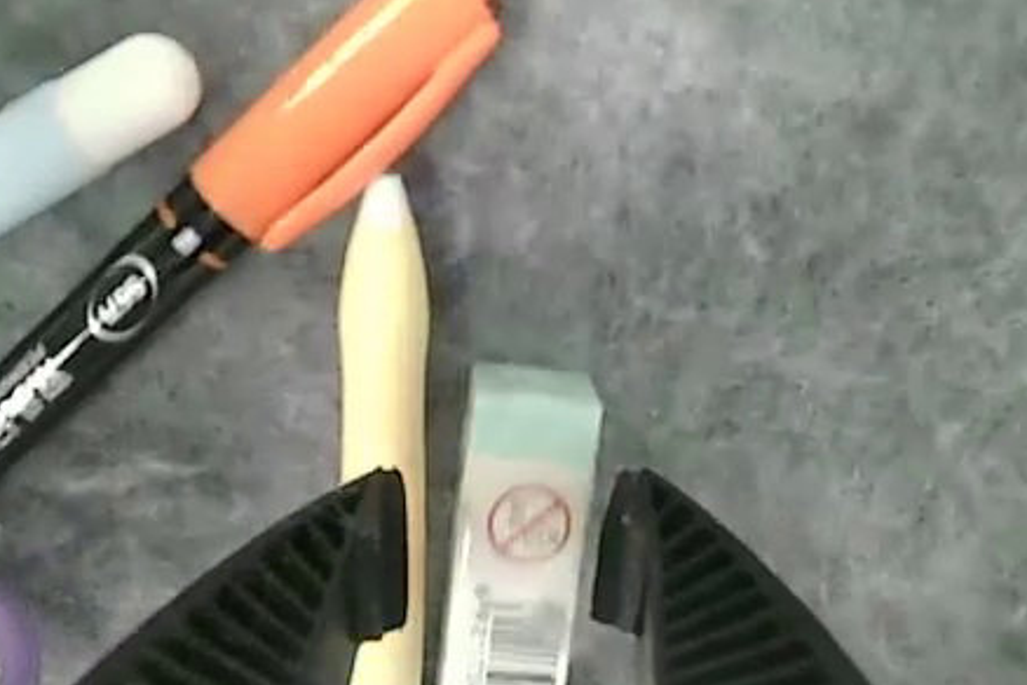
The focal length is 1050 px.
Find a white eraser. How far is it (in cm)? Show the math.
Location: (521, 674)
Opposite edges: (447, 598), (575, 613)
Apparent span = sqrt((575 - 447)**2 + (613 - 598)**2) = 129 px
Actual span ~ 1.6 cm
Distance = focal length * actual span / apparent span = 1050 * 1.6 / 129 = 13.0 cm
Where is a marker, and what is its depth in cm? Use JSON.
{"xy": [327, 102], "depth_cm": 12.0}
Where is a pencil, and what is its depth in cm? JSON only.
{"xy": [383, 334], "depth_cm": 12.7}
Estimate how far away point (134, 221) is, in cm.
13.3
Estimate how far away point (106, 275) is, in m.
0.126
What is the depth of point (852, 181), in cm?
13.2
